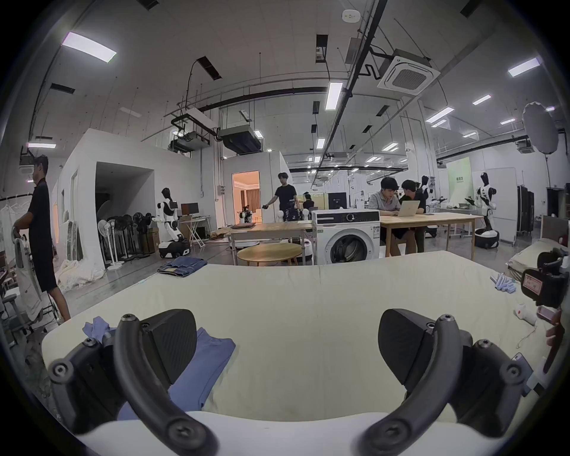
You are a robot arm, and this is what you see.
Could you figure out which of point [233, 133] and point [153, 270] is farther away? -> It would be point [233, 133].
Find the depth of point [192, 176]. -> 5.5 m, roughly.
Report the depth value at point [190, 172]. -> Point [190, 172] sits about 5.3 m away.
